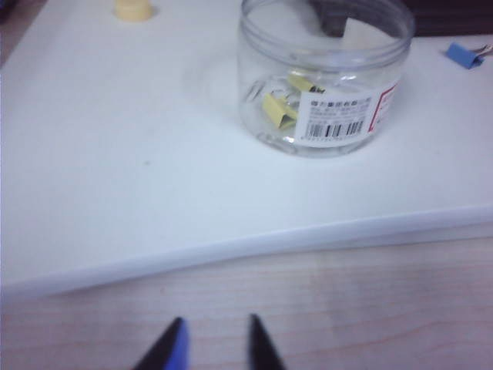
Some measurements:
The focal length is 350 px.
Q: A shout from the camera bounces off each object. Which of the blue clip @ column 467, row 58 or the jar sends its echo back slower?
A: The blue clip.
Q: Scanning upward from the bottom edge of the image, which of the blue clip @ column 467, row 58 or the yellow clip @ column 283, row 116 do you hit last?
A: The blue clip.
Q: As a shutter curtain closes across the frame starting from the right, which is hidden last, the jar or the blue clip @ column 467, row 58?
A: The jar.
Q: Is pulling the jar to the left in the photo a way to move it away from the blue clip @ column 467, row 58?
A: Yes.
Q: To make 'the blue clip @ column 467, row 58 is ___ the camera than the jar' false, which would you put in the blank, farther from or closer to?
A: Closer to.
Q: With y measured upward from the image's bottom edge, which of the blue clip @ column 467, row 58 or the yellow clip @ column 283, row 116 comes first when sorting by y descending?
A: The blue clip.
